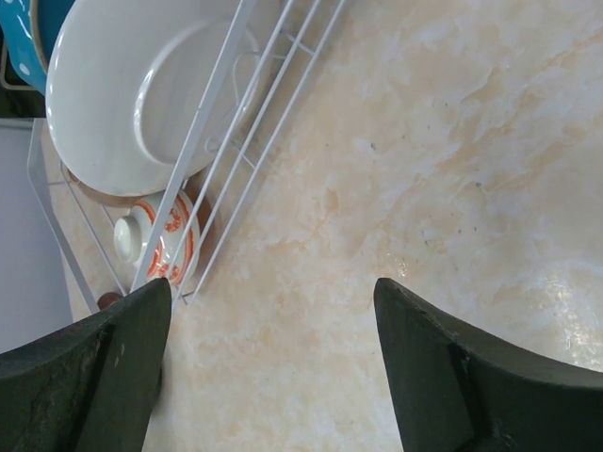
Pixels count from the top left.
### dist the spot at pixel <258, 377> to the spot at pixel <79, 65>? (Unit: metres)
0.330 metres

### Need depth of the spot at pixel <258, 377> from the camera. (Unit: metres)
0.422 metres

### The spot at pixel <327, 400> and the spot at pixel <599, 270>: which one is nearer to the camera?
The spot at pixel <599, 270>

